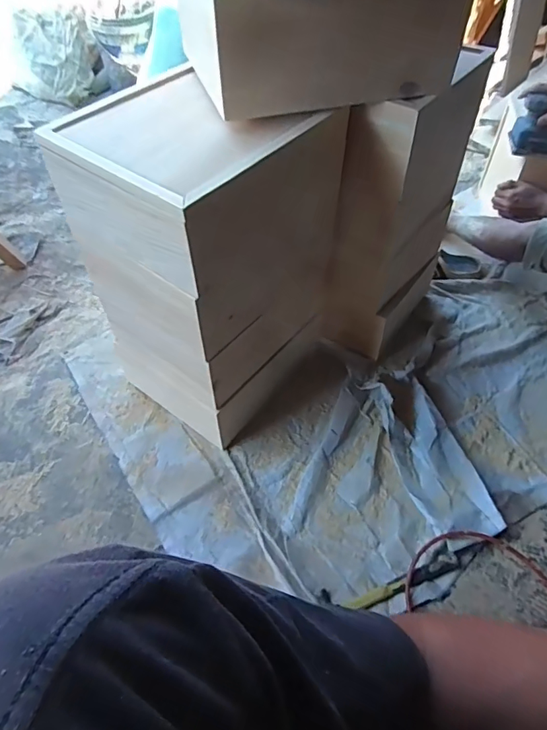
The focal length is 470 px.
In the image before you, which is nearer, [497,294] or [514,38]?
[497,294]

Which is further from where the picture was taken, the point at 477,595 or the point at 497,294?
the point at 497,294

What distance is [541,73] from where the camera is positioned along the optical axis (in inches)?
66.86

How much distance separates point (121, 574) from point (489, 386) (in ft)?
3.520

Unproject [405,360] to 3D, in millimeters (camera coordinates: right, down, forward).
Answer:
(312, -10, 1116)

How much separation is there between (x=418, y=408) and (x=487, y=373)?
0.209 m

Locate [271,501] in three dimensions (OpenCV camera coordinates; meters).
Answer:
(-0.005, 0.267, 0.925)

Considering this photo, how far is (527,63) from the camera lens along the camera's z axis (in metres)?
1.721

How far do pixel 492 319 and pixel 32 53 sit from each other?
2.028 metres

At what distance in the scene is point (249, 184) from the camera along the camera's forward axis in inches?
24.46

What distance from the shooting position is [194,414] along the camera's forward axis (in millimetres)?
1000

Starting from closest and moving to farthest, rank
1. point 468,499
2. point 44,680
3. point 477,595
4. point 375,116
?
point 44,680 → point 375,116 → point 477,595 → point 468,499

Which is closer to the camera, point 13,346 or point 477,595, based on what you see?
point 477,595

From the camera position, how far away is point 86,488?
939 millimetres

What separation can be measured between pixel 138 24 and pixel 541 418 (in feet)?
6.487

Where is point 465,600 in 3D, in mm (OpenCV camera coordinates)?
(333, 408, 818)

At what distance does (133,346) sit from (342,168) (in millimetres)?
530

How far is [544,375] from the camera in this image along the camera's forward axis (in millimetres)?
1113

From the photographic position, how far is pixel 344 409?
1.039 m

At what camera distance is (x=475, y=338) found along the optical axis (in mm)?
1180

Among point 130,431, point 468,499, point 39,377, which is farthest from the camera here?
point 39,377

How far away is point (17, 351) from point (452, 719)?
4.153ft

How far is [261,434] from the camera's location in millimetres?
1009
